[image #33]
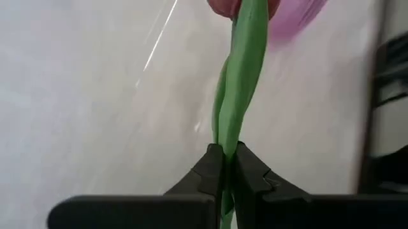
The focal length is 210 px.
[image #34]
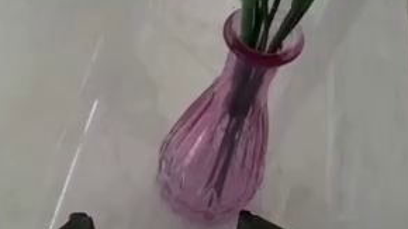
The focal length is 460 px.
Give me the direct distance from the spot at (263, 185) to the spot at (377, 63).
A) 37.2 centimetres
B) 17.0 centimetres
B)
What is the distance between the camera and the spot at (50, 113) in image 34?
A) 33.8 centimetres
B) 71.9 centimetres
A)
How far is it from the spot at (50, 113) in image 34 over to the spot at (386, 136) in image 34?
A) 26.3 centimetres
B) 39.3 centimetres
A)
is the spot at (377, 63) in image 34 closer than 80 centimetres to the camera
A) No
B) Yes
B)
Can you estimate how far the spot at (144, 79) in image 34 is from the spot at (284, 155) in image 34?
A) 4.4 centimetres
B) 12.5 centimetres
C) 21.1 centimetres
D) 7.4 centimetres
B)
